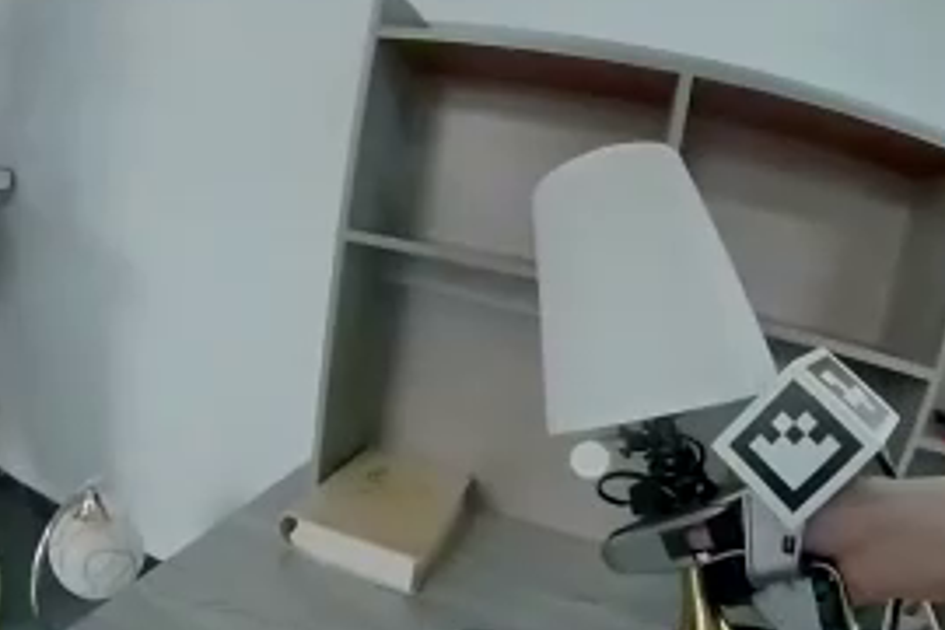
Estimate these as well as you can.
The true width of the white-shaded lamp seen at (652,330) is 12.5cm.
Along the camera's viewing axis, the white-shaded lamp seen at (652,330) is 30.4cm out.
